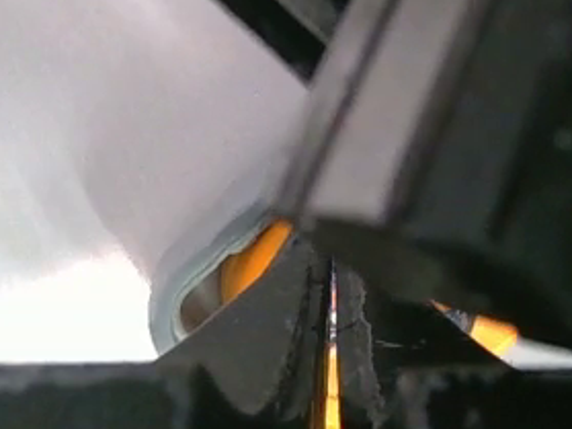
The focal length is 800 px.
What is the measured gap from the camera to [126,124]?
0.161 metres

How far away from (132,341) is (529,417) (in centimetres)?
15.0

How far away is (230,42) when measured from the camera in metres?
0.161

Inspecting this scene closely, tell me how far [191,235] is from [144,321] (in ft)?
0.071

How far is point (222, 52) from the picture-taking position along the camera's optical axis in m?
0.161

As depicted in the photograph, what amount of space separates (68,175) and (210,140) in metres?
0.029

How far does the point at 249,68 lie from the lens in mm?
164

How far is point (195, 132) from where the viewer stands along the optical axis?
0.542 ft

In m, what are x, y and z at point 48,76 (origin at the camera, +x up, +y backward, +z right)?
(0.026, -0.154, -0.045)

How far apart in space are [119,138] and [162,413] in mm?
126

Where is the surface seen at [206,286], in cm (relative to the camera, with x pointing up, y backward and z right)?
(-1.4, -16.8, -1.6)

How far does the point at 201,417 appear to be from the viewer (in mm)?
43

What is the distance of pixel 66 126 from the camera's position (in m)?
0.158

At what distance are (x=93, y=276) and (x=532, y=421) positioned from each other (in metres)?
0.144

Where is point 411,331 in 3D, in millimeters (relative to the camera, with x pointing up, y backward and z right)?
(-13, -90, 14)

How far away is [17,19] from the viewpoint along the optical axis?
14.9 cm

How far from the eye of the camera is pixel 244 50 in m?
0.163
